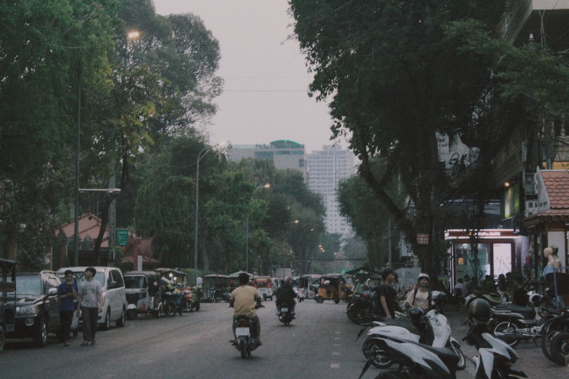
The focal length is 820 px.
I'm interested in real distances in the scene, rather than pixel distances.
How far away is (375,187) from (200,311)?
12639 millimetres

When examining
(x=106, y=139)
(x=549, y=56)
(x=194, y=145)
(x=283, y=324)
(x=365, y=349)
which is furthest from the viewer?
(x=194, y=145)

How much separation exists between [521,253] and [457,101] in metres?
7.40

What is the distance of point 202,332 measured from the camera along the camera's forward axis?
2417 cm

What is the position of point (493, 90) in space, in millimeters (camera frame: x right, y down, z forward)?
(8435, -4017, 33000)

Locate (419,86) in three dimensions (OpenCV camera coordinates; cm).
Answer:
(533, -408, 3241)

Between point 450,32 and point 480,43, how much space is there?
3.90 m

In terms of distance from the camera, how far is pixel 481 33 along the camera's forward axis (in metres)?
18.5

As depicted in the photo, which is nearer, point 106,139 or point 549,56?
point 549,56

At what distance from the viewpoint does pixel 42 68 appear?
24.5 m

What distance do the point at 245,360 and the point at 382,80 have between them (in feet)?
54.1

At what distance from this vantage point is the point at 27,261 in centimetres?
3728

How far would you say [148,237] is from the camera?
6284cm

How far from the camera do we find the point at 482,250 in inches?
1704

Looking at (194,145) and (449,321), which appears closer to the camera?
(449,321)

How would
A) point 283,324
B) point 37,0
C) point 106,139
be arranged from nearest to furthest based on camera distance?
point 37,0 → point 283,324 → point 106,139

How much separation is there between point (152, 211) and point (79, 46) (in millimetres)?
33658

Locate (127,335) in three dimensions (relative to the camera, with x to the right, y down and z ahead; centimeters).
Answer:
(-448, 416, 2330)

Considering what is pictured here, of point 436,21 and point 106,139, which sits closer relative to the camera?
point 436,21

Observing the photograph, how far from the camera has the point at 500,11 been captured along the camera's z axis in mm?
30109

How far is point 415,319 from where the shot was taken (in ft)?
42.2

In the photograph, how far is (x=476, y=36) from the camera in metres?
18.2

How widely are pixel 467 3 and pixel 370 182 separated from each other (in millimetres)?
9503
